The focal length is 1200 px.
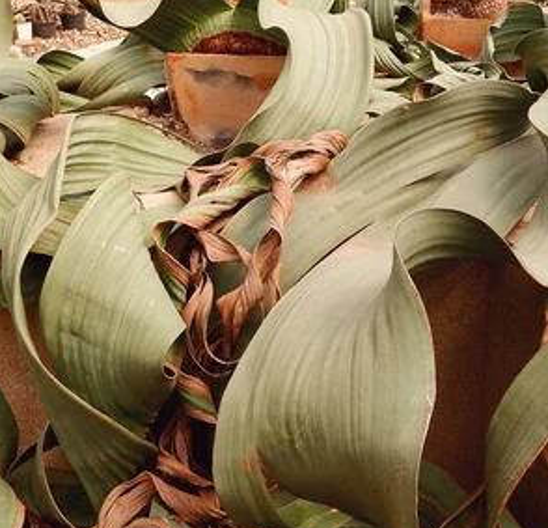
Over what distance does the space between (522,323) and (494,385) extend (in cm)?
11

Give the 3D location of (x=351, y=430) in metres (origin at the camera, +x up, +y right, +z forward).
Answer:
(-0.13, 0.06, 0.95)

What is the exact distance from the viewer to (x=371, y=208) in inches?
50.7

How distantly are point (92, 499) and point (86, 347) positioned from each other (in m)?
0.17

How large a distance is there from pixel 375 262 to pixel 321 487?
0.79 ft

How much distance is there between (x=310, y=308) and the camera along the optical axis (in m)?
1.08

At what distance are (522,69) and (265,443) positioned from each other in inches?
40.1

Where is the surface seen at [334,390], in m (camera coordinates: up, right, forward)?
(-0.10, 0.05, 0.98)

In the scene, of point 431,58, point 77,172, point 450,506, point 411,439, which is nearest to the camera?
point 411,439

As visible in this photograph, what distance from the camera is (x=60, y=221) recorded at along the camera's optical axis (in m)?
1.34

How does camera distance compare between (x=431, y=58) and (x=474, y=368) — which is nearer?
(x=474, y=368)

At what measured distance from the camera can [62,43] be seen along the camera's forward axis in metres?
4.00

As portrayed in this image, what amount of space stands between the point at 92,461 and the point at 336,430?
38 centimetres

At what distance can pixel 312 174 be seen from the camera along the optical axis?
1328mm

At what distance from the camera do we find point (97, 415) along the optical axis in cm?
119

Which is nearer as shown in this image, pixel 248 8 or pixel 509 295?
pixel 509 295

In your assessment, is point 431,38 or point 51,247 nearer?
point 51,247

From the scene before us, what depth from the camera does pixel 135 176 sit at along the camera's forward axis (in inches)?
57.0

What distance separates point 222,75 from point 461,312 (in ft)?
1.69

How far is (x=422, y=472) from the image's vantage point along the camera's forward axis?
1202 mm

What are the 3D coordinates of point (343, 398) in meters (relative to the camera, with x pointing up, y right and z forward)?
(-0.11, 0.06, 0.97)

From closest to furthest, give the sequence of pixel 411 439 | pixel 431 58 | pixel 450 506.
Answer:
pixel 411 439 → pixel 450 506 → pixel 431 58

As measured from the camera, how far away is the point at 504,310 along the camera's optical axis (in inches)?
51.6
